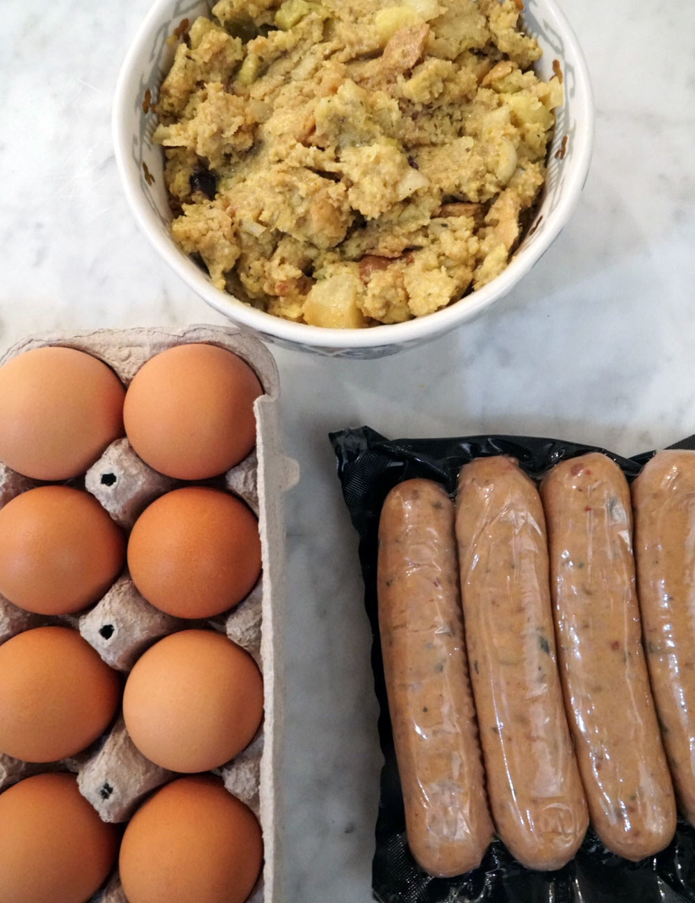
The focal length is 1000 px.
Side to side, the width of the sausage link near column 518, row 663 is about 1.1 inches.
Measured across, the brown egg near column 193, row 701 comes to 1.7 inches.
The actual length of the sausage link near column 518, row 663 is close to 5.3 inches.
Measured point to point, the brown egg near column 193, row 701 and the sausage link near column 518, row 663 are 4.1 inches apart.
